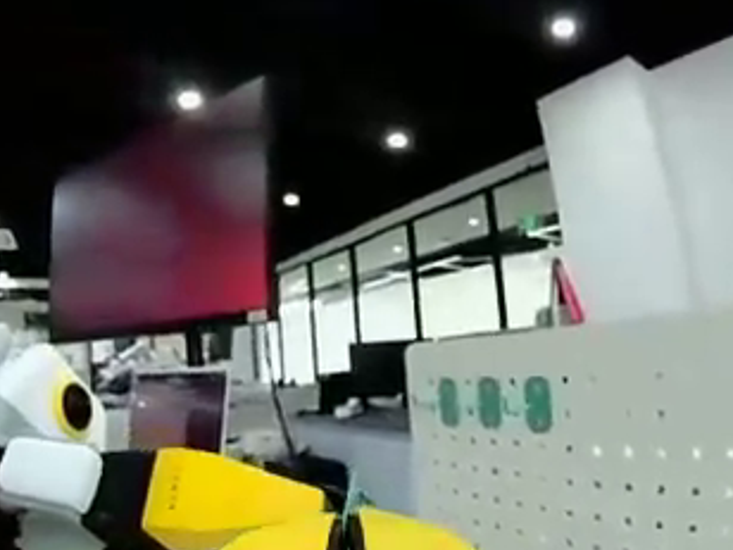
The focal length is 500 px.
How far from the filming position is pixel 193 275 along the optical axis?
0.70m

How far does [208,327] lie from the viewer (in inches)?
27.07

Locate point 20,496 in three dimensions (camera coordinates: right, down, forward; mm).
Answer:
(-98, 64, 109)

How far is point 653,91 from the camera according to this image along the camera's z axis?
242.6 centimetres

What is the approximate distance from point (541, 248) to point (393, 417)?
189.8 cm

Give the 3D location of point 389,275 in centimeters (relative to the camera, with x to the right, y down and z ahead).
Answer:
(23.7, 0.0, 527.8)

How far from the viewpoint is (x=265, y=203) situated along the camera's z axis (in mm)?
649

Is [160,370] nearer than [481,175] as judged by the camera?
Yes

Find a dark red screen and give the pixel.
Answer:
[160,220]

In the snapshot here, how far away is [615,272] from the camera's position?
2.46 metres

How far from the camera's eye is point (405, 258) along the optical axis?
508.3 centimetres

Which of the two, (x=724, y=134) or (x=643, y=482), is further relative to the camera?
(x=724, y=134)

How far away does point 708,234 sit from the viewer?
221.1cm

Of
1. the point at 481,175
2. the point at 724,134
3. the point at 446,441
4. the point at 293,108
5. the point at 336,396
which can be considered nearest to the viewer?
the point at 446,441

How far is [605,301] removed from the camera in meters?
2.50

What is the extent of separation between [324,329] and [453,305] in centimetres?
188.2

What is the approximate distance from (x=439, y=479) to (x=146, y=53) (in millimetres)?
2967

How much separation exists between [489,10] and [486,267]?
7.259 feet
